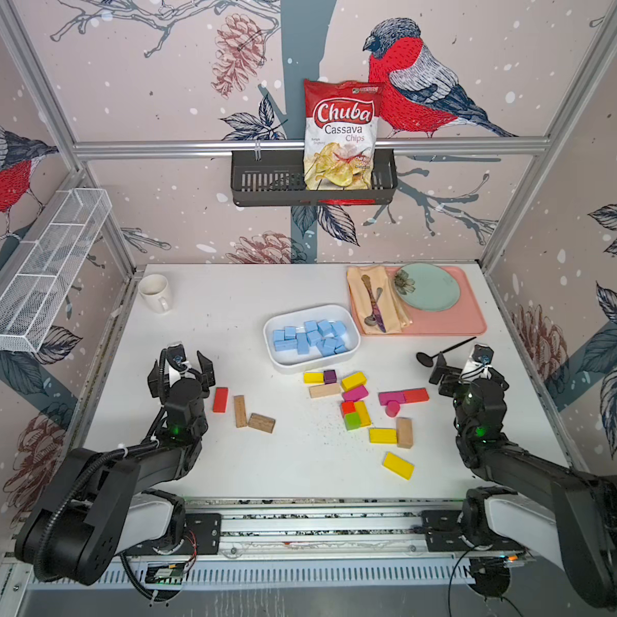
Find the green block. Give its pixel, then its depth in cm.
(352, 419), 88.6 cm
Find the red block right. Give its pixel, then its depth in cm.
(417, 395), 92.2 cm
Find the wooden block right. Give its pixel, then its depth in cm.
(404, 425), 86.8 cm
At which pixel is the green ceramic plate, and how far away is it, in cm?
(428, 287), 115.0 cm
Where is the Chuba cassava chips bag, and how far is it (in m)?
(340, 142), 0.864 m
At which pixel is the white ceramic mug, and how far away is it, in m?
(152, 287), 1.075 m
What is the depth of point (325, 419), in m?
0.898
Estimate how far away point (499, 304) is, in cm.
118.3
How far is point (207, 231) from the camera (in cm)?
117.7
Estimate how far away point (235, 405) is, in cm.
91.6
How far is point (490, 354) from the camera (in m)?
0.737
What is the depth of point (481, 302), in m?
1.122
